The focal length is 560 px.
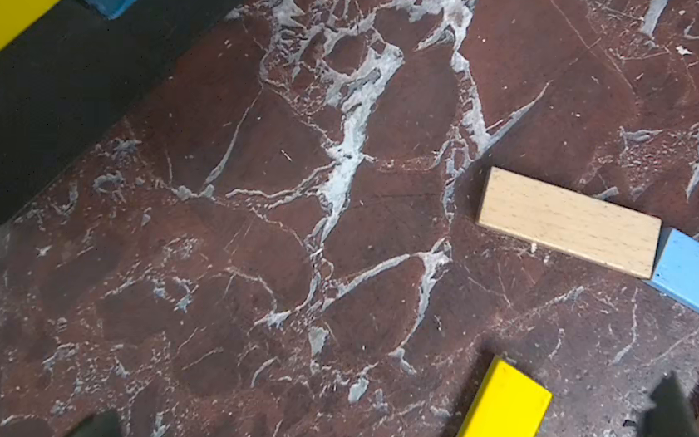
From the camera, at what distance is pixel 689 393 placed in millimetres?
296

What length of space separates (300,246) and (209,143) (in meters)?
0.077

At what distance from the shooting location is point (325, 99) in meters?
0.318

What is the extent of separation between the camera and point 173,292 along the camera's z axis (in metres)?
0.321

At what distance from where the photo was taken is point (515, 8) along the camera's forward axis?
310 mm

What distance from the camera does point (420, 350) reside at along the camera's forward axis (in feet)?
1.010

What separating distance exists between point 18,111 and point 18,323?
13.6 cm

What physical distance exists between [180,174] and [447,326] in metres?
0.167

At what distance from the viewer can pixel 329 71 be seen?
31.8cm

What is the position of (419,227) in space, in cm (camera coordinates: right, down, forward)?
(3.9, 0.3, 31.0)

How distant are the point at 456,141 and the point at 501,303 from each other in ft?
0.278

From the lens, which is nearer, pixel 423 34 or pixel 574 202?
pixel 574 202

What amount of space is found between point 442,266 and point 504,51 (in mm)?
120

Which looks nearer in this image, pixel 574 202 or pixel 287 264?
pixel 574 202

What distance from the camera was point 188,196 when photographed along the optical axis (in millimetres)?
322

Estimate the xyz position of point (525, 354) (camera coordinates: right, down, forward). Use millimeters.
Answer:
(93, 64, 303)

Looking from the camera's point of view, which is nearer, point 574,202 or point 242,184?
point 574,202

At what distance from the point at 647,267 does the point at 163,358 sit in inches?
10.10

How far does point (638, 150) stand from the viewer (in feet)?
0.989

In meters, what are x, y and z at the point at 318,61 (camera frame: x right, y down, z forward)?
(-0.017, -0.087, 0.319)

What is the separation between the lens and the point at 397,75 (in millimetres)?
315
